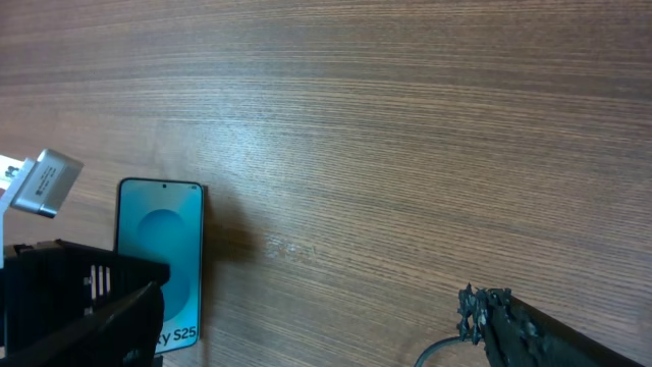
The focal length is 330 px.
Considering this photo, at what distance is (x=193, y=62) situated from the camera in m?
0.333

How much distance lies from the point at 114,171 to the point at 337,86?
0.255 metres

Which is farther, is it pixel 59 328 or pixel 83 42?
pixel 83 42

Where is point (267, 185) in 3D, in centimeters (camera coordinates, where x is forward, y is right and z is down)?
(28.9, -4.8, 0.2)

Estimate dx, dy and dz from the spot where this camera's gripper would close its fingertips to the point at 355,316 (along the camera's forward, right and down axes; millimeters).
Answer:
(158, 25, 68)

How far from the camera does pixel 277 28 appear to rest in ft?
1.002

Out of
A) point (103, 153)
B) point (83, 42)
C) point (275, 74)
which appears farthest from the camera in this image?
point (83, 42)

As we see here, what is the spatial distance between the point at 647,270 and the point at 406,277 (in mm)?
143

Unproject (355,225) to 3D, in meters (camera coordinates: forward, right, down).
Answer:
(0.260, 0.025, 0.034)

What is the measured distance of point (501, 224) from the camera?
0.228m

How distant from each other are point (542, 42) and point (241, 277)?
0.296 m

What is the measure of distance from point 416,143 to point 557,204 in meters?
0.102

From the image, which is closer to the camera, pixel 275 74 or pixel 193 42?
pixel 275 74

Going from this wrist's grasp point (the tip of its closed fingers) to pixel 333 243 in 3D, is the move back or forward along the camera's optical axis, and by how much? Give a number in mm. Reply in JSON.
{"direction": "forward", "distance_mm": 169}

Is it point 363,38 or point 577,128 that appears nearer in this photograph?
point 577,128

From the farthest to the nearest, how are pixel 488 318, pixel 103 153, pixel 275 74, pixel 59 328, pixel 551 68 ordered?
1. pixel 103 153
2. pixel 275 74
3. pixel 551 68
4. pixel 59 328
5. pixel 488 318

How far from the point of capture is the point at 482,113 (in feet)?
0.788

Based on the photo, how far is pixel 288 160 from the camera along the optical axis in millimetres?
285

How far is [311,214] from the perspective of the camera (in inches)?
10.75

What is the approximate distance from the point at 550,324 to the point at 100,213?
15.73 inches

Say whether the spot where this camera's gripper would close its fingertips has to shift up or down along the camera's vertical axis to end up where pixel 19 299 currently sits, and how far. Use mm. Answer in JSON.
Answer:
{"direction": "down", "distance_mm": 30}

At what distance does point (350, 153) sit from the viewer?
10.57 inches

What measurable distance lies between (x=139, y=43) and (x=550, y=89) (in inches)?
15.56

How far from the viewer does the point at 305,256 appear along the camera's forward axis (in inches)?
10.65

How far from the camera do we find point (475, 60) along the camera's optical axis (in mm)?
246

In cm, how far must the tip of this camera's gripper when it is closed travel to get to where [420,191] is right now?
17.2

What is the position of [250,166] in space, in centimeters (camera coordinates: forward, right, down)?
(29.7, -6.5, -1.4)
